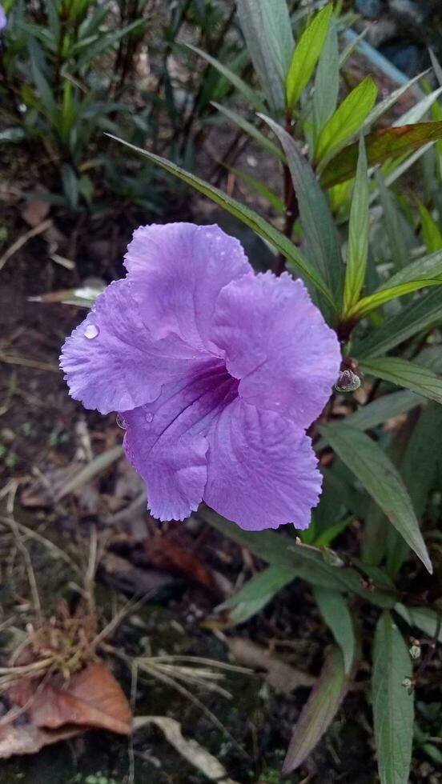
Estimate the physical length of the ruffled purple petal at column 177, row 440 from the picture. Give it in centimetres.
Approx. 2.6 centimetres.
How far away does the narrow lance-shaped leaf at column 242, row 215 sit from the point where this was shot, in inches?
Approx. 6.6 inches.
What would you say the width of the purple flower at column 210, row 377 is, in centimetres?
Approx. 5.0 centimetres.
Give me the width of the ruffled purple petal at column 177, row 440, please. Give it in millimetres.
Approx. 14 millimetres.
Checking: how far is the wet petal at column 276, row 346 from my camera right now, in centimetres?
Approx. 15.5 centimetres.
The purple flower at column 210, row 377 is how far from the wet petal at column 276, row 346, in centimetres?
Approx. 2.4 centimetres.
